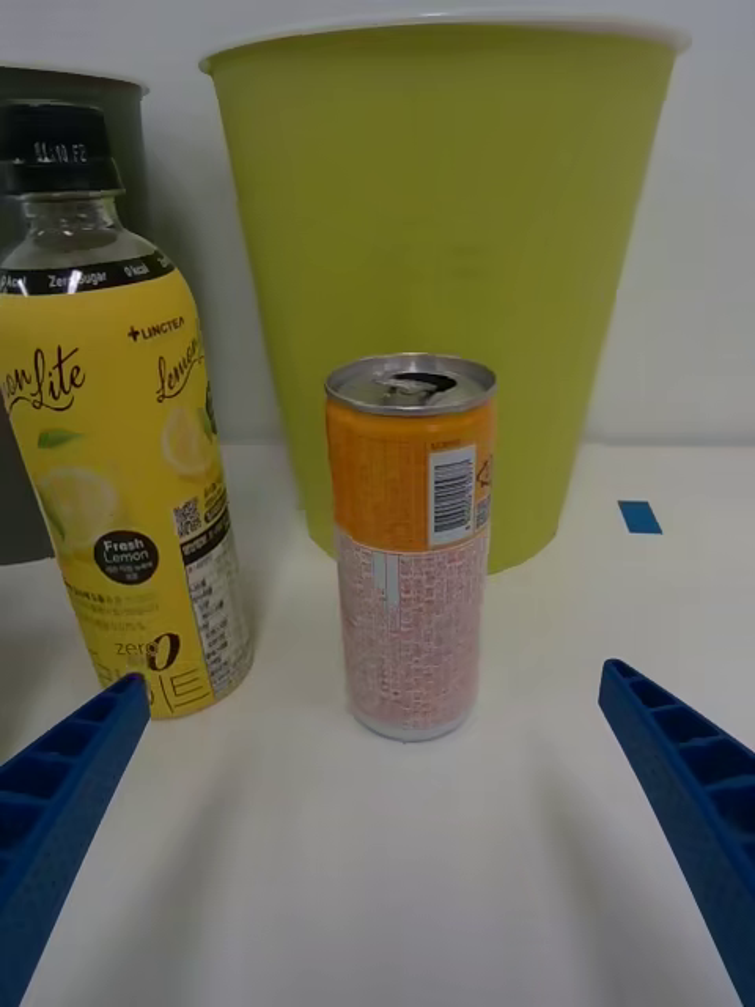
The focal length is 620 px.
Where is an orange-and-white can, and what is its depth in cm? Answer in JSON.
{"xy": [409, 543], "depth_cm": 18.4}
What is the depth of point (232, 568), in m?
0.240
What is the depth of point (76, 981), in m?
0.168
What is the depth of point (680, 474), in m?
0.413
